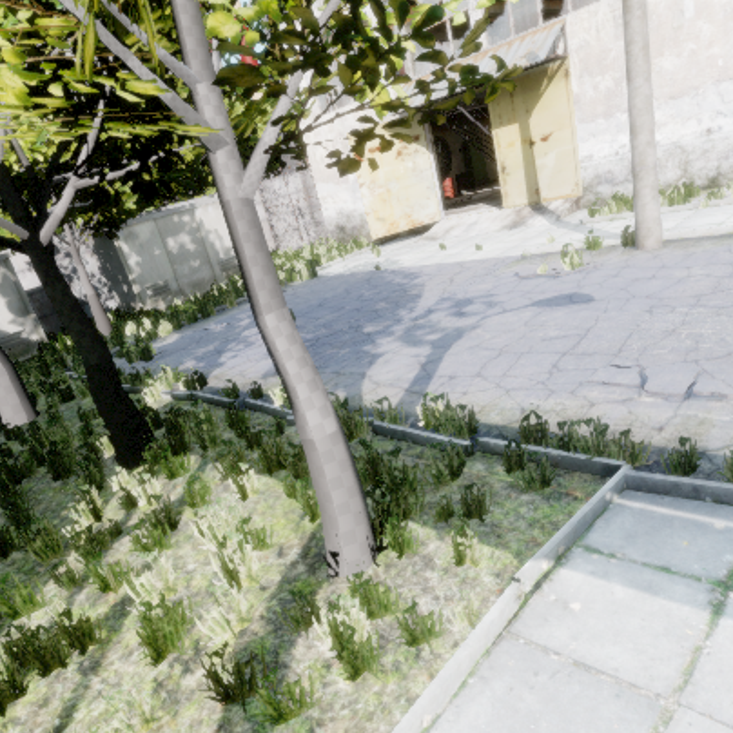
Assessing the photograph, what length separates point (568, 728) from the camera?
295cm

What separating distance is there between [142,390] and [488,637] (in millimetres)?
9643

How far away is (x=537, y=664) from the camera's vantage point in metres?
3.37

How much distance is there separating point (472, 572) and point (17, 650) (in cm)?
370

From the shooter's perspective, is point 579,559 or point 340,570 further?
point 340,570

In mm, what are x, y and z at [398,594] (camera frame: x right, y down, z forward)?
(218, 1614, 3971)

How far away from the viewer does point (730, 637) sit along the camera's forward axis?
3.26 m

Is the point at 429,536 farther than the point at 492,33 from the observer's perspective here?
No

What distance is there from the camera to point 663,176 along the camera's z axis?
693 inches

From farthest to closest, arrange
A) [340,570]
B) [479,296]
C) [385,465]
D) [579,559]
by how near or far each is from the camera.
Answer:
[479,296], [385,465], [340,570], [579,559]

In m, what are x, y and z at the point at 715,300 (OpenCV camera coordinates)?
(4.91, -0.89, 8.51)

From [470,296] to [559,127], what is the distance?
382 inches

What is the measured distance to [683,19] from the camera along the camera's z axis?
52.5 feet

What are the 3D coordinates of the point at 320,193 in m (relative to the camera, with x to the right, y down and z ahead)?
(-2.17, -7.75, 27.15)

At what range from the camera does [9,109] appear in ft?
10.1

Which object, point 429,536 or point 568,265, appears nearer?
point 429,536

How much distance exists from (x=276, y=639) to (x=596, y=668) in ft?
7.07

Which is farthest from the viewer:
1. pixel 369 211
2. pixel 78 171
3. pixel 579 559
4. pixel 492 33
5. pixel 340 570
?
pixel 492 33

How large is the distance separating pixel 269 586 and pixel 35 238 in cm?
534

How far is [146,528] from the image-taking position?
19.3ft

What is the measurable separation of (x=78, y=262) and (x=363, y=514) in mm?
18897

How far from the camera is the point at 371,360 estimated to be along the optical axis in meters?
9.91

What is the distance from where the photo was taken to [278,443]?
6.64m
